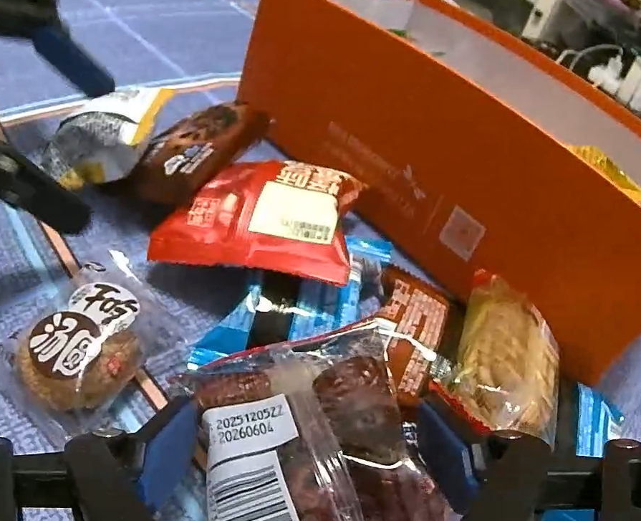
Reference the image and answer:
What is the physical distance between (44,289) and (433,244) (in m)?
0.192

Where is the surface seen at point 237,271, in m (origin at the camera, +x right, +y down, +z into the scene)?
(-0.039, 0.005, 0.248)

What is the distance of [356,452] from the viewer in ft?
0.387

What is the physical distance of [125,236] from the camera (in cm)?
24.5

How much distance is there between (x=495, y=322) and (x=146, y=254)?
6.20 inches

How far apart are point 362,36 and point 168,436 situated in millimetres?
229

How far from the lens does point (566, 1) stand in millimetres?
1438

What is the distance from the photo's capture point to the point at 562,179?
0.704ft

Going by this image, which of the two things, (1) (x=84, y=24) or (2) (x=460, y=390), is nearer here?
(2) (x=460, y=390)

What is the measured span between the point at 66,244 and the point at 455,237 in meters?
0.190

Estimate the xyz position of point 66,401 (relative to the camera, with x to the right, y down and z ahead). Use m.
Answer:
(-0.084, 0.046, 0.159)

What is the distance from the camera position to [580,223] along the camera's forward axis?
0.215 m

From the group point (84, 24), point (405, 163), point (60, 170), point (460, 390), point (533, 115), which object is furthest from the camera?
point (84, 24)

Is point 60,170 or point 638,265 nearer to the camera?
point 638,265

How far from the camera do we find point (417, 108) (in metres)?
0.256

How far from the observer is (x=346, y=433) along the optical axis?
0.121 m

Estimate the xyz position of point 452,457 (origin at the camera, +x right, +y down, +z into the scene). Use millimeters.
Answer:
(26, 39, 99)

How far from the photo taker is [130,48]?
408 millimetres

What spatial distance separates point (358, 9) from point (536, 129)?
0.218 m

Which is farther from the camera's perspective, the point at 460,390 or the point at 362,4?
the point at 362,4

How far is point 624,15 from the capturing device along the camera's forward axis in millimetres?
1370

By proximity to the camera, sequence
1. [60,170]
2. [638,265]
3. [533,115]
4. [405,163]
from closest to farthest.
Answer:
[638,265], [60,170], [405,163], [533,115]

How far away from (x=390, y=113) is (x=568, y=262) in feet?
0.381
